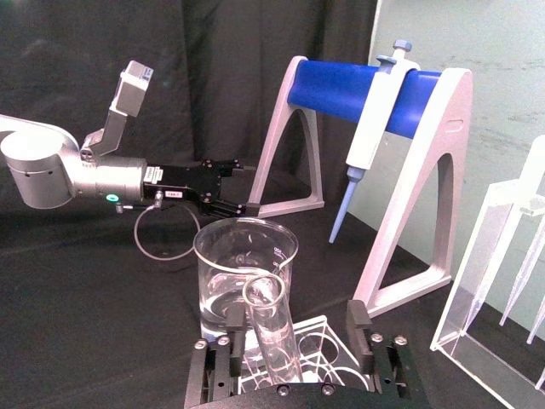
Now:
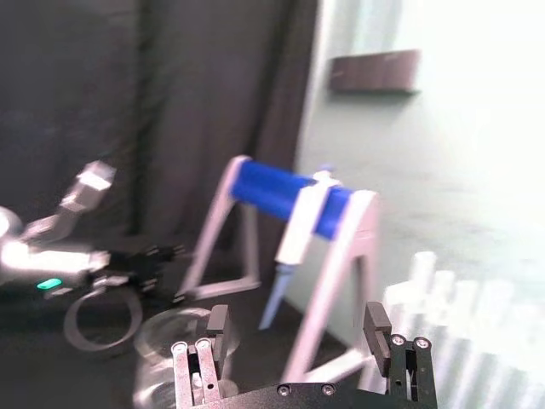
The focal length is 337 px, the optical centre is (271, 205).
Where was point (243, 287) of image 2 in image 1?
[308, 206]
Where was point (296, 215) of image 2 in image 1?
[368, 106]
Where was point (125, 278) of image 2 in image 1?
[181, 192]
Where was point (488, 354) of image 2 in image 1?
out of view
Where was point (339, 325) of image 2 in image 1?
[414, 247]
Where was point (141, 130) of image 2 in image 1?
[194, 46]
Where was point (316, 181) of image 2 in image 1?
[390, 64]
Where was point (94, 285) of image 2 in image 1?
[151, 199]
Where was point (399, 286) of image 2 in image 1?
[505, 184]
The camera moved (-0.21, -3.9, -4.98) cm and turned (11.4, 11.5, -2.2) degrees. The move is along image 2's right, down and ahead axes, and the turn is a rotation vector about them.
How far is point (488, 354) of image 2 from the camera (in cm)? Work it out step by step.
Match in image 1: out of view, so can't triangulate
Estimated depth ≈ 30.6 cm
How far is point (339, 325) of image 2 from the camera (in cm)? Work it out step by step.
Match in image 1: (414, 247)
Lens distortion: small
Without the rotation = (414, 247) rotated by (-11.4, -11.5, 2.2) degrees = (341, 317)
Parallax in y = 317 - 325 = -8 px, too small to triangulate
Estimated depth ≈ 100.2 cm
